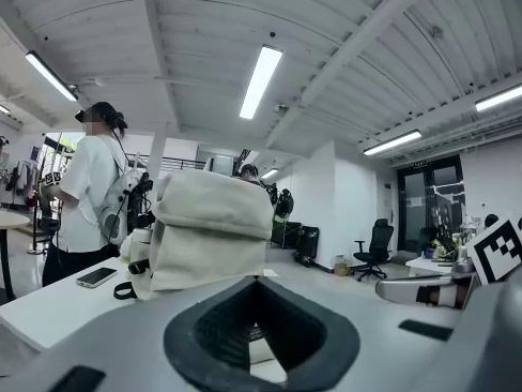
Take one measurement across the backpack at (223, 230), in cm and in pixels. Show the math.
Physical size ≈ 27.7 cm
Endpoints: (152, 230), (271, 230)
Size in the image = 271 − 152 = 119 px
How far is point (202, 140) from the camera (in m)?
3.41
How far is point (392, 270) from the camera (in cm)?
270.2
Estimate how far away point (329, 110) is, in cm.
244.8
